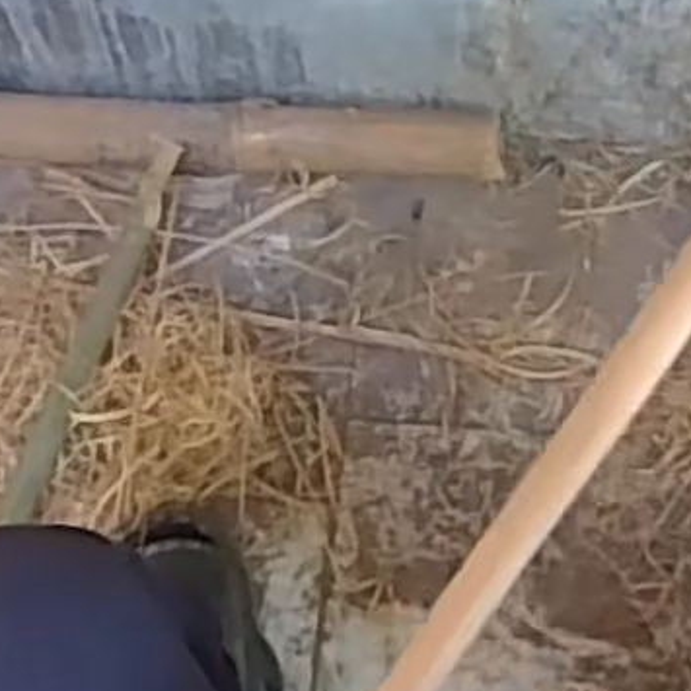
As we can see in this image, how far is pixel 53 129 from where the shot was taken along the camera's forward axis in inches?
50.72

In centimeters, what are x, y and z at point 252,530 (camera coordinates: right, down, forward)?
(-7.6, 15.4, 108.0)

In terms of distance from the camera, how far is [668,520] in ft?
3.457

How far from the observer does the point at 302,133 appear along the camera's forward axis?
47.64 inches

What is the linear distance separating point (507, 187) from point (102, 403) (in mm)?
433

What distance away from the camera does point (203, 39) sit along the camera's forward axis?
1.185 metres

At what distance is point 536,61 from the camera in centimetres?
114.6

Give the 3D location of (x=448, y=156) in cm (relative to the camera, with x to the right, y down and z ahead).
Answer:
(10.0, -18.1, 121.8)

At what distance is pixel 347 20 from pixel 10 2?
0.302 meters

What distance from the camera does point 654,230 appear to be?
1.183m

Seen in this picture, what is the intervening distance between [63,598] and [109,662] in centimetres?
3.0

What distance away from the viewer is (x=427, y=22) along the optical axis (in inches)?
43.73

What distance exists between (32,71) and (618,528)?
0.708 metres

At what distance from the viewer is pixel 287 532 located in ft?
3.552

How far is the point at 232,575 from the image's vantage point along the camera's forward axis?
104.1 centimetres

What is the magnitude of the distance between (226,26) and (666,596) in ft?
2.060

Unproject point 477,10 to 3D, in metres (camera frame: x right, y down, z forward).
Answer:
(0.114, -0.288, 1.086)
